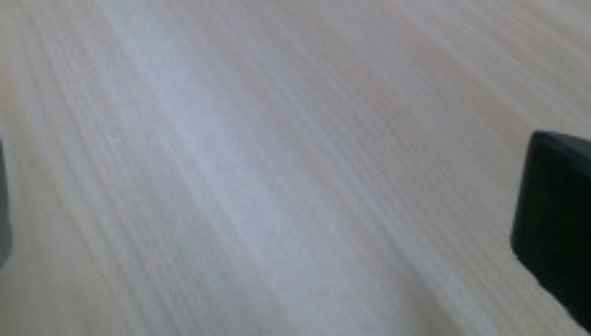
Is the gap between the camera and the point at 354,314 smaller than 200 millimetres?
Yes.
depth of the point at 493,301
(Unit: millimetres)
Looks like 130 millimetres.
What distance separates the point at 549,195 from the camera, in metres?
Roughly 0.093 metres.
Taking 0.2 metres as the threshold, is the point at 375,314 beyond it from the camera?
No.
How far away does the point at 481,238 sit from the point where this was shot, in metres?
0.136 metres.
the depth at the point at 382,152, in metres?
Approximately 0.145 metres.
